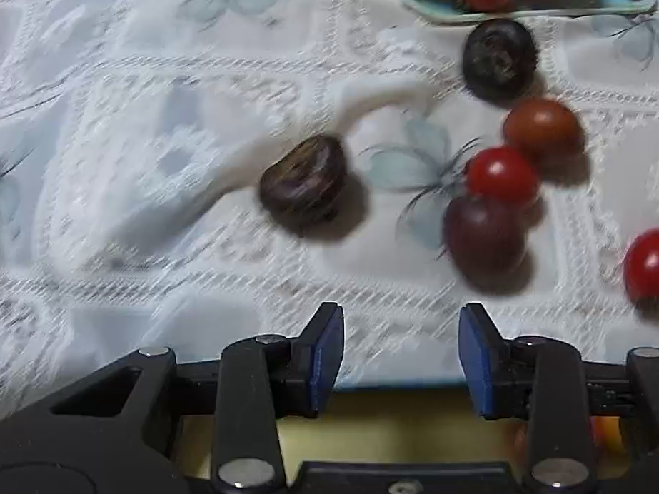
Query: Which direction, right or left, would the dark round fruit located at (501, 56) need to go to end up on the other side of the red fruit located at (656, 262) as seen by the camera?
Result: Right
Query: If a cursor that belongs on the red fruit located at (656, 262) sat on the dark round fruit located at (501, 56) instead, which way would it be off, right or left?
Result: Left
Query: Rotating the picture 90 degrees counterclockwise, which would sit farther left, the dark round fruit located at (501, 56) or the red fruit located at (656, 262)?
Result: The dark round fruit
